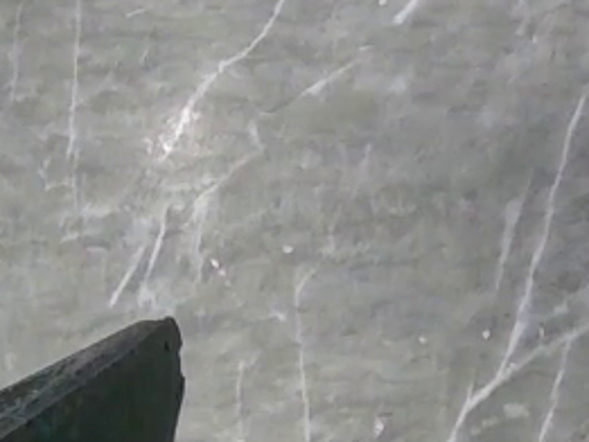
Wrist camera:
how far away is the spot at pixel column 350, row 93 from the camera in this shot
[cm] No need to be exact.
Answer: It's about 38 centimetres away.
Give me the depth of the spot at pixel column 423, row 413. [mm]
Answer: Somewhere near 343 millimetres.
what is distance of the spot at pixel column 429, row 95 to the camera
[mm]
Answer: Close to 371 millimetres.
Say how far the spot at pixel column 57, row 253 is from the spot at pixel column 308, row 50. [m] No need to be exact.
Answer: They're about 0.12 metres apart.
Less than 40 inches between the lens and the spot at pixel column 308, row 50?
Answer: yes
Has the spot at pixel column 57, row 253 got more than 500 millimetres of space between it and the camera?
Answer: no
